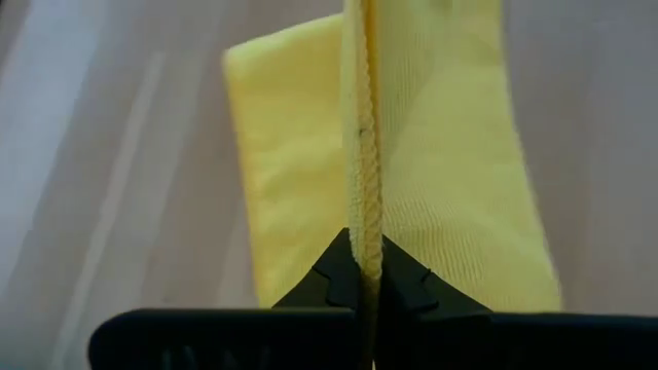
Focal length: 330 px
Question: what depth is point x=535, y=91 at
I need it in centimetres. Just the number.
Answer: 19.2

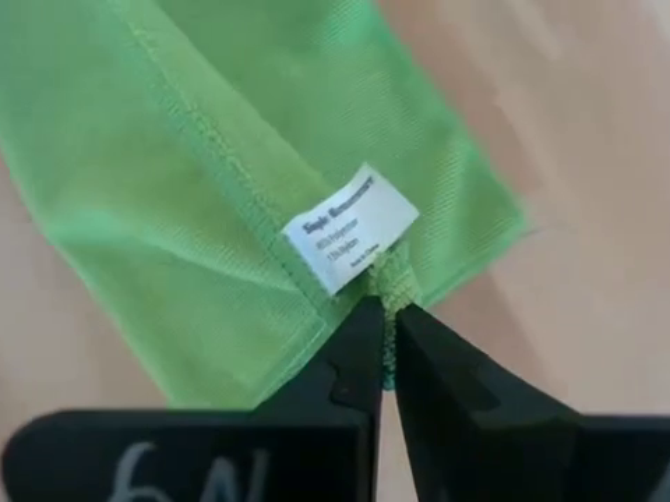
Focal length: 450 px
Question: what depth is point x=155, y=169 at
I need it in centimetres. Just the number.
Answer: 22.4

